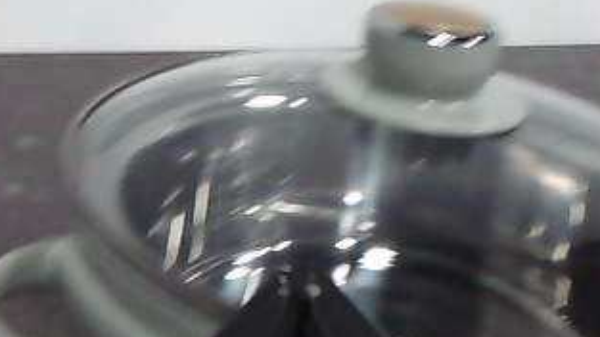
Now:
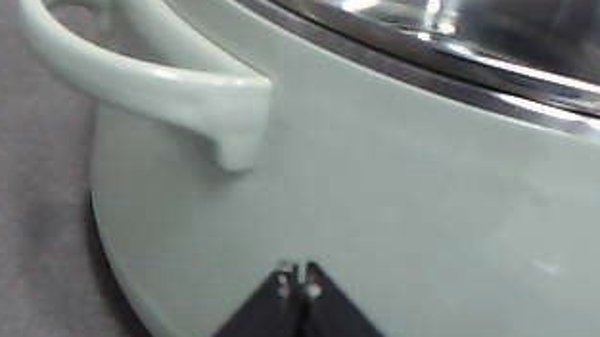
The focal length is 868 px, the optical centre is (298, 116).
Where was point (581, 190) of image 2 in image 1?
out of view
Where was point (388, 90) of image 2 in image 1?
out of view
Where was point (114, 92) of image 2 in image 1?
out of view
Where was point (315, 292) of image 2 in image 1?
on the gripper
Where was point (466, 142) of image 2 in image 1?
out of view
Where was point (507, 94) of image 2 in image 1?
out of view
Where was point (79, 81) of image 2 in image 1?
out of view
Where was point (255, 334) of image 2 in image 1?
on the gripper
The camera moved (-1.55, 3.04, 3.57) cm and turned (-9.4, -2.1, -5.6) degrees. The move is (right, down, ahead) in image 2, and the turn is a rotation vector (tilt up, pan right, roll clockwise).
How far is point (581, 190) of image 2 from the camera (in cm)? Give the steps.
Match in image 1: out of view, so can't triangulate
Depth ≈ 18.3 cm
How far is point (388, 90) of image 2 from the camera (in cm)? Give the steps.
Match in image 1: out of view, so can't triangulate
Depth ≈ 18.4 cm
